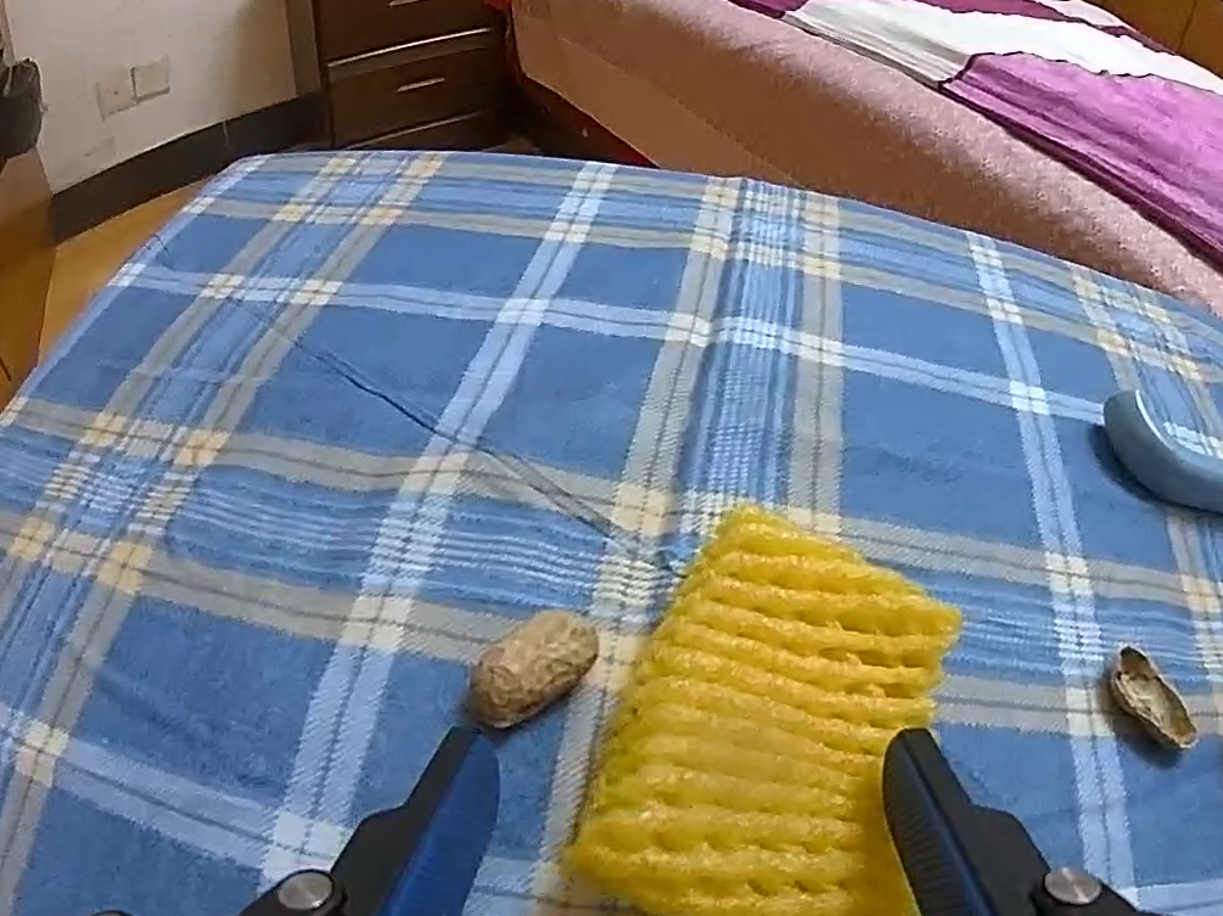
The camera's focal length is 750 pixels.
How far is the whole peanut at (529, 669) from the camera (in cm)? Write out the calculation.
True span ≈ 1.5 cm
Endpoints: (502, 636), (555, 702)
Apparent span = √((555 − 502)² + (702 − 636)²) = 85 px
Depth = focal length × true span ÷ apparent span = 750 × 1.5 ÷ 85 = 13.2 cm
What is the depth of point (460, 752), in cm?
10.9
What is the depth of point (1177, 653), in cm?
16.0
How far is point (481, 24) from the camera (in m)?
1.191
